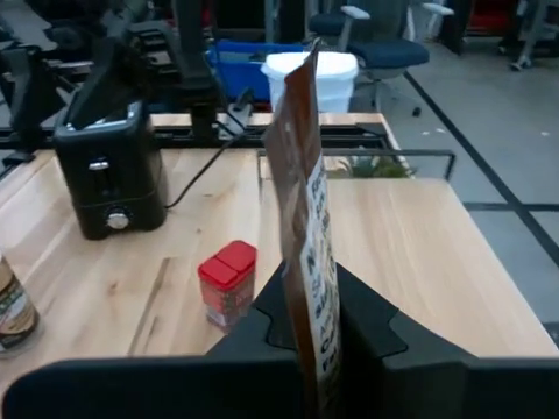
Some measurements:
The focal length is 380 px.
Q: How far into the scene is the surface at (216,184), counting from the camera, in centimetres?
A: 67.4 centimetres
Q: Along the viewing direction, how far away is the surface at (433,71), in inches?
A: 145.2 inches
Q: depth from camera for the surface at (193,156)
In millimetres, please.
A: 758 millimetres
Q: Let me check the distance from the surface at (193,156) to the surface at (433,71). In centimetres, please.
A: 359.7 centimetres
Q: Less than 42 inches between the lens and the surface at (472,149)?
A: no
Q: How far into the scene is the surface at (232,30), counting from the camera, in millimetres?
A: 3501 millimetres
